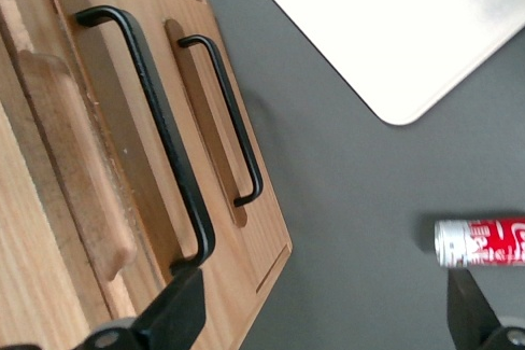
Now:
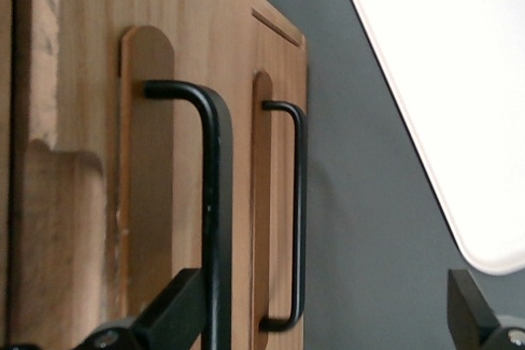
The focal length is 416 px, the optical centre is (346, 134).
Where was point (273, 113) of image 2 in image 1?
[191, 49]
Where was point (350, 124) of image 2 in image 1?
[263, 50]
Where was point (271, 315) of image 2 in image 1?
[243, 195]
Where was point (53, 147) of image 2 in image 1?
[33, 51]
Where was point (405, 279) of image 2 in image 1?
[346, 155]
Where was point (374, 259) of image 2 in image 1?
[319, 148]
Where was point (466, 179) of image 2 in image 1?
[365, 61]
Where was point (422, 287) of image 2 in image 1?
[361, 155]
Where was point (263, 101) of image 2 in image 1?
[178, 40]
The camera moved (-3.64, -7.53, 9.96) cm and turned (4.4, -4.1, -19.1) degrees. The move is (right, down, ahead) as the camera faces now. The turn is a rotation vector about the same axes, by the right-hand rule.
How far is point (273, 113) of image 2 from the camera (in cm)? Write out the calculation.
Match in image 1: (191, 49)
Lens distortion: small
Without the rotation = (191, 49) rotated by (-4.4, 4.1, 19.1) degrees = (255, 43)
Disparity in y = 43 - 113 = -70 px
Pixels from centre = 43 - 134 = -91 px
Depth = (focal length × move down - pixels from centre × move ahead) / disparity = (416 × (-7.53) - (-91) × 9.96) / (-70) = (-3132.48 - (-906.36)) / (-70) = -2226.12 / (-70) = 31.8 cm
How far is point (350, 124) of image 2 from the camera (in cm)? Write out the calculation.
Match in image 1: (263, 50)
Lens distortion: small
Without the rotation = (263, 50) rotated by (-4.4, 4.1, 19.1) degrees = (320, 66)
Disparity in y = 66 - 124 = -58 px
Pixels from centre = 66 - 134 = -68 px
Depth = (focal length × move down - pixels from centre × move ahead) / disparity = (416 × (-7.53) - (-68) × 9.96) / (-58) = (-3132.48 - (-677.28)) / (-58) = -2455.2 / (-58) = 42.3 cm
